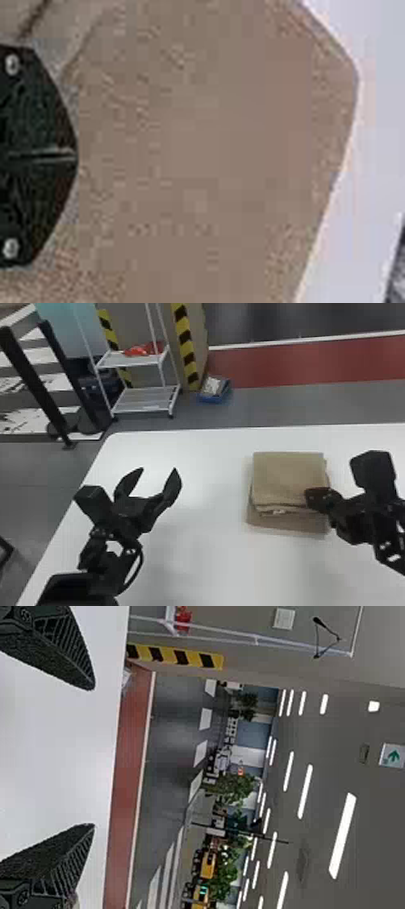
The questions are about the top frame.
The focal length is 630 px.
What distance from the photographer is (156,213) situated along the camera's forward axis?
246mm

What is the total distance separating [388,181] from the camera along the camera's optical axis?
1.429ft

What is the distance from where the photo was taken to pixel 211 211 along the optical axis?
26.7cm

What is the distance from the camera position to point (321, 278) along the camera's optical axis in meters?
0.376

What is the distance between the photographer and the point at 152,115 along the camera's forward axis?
24.2 cm

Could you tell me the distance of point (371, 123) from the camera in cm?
42.0

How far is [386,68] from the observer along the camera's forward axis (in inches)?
17.23

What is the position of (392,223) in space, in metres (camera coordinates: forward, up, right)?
(0.435, -0.051, 0.135)

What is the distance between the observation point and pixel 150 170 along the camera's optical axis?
0.243m

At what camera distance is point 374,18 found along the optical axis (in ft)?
1.406
